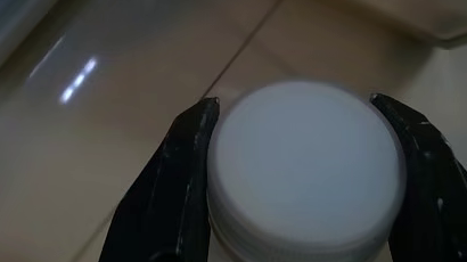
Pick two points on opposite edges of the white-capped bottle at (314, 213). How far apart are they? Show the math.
Physical size ≈ 3.1 cm
Opposite edges: (210, 209), (394, 217)
Apparent size = √((394 - 210)² + (217 - 209)²) = 184 px
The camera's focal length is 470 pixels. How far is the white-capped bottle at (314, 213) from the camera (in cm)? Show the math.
Distance = focal length · physical size / apparent size = 470 · 3.1 / 184 = 7.9 cm
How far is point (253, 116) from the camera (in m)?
0.086
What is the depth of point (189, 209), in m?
0.071
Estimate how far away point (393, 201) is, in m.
0.077
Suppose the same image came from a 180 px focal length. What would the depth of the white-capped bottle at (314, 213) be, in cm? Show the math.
Distance = focal length · physical size / apparent size = 180 · 3.1 / 184 = 3.0 cm
